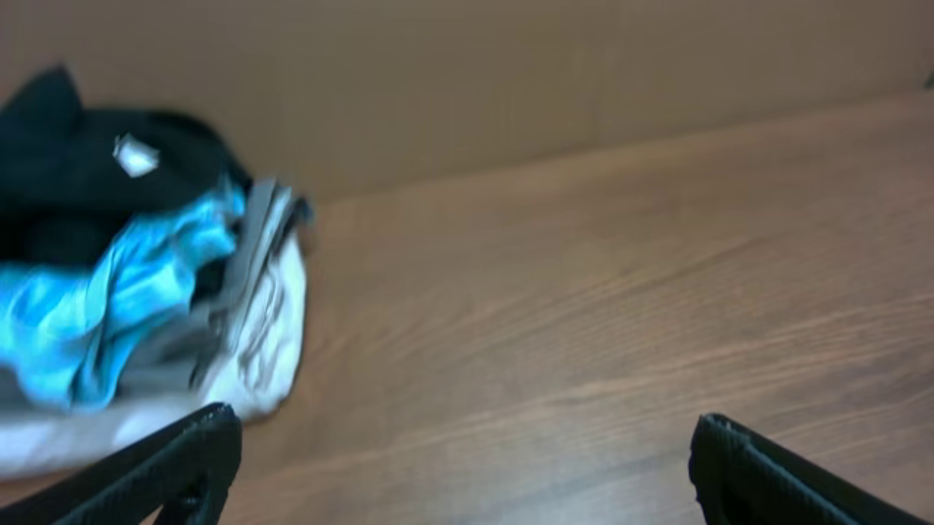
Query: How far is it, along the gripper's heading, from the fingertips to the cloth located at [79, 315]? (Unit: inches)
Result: Approx. 7.4 in.
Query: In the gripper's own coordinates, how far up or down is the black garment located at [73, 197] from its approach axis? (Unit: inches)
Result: Down: 0.9 in.
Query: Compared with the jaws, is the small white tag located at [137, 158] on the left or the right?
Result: Left.
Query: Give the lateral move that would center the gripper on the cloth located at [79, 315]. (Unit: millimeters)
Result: Left: 253 mm.
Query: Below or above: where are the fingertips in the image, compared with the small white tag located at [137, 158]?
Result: Below.
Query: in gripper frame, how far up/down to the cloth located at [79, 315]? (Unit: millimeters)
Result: Down: 93 mm.
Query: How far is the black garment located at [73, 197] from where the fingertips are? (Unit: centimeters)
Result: Approx. 33.7 cm.
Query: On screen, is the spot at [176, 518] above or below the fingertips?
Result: Below.
